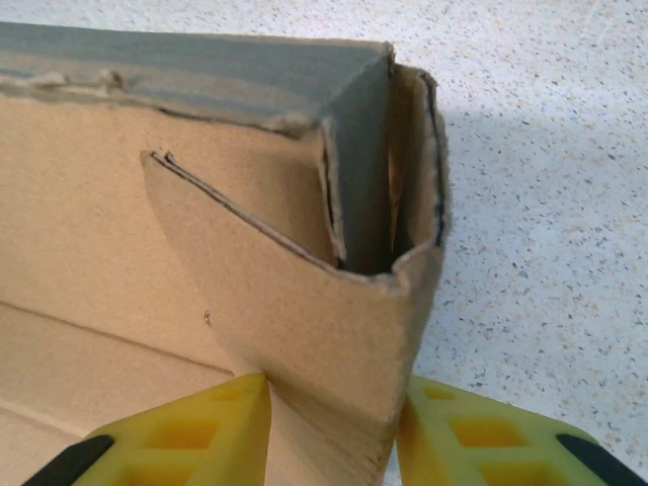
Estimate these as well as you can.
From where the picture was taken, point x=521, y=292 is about 22.2 centimeters away.
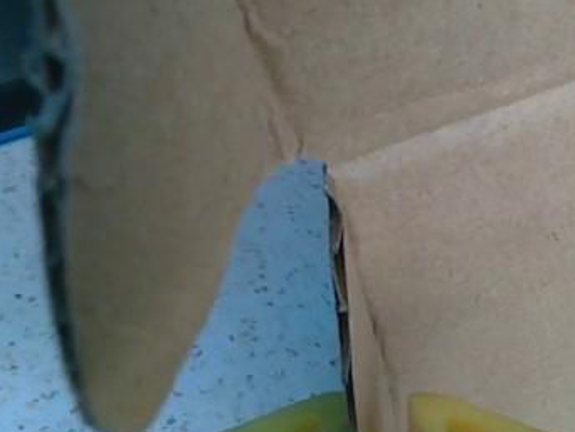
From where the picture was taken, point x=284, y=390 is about 28.0 centimeters away.
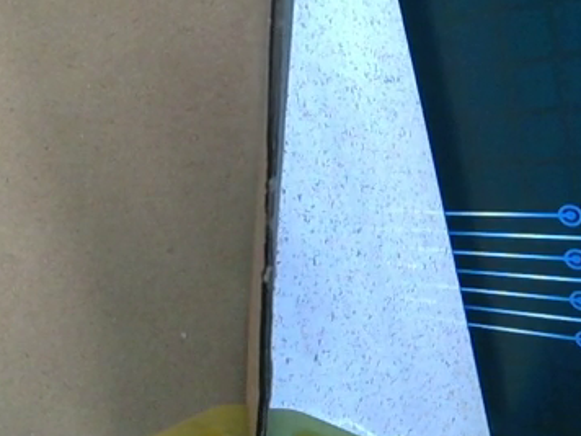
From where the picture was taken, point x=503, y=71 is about 45.3 centimeters away.
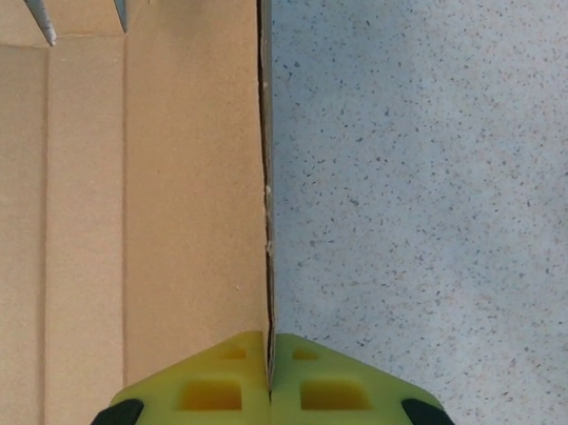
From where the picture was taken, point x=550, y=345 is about 34.8 centimeters away.
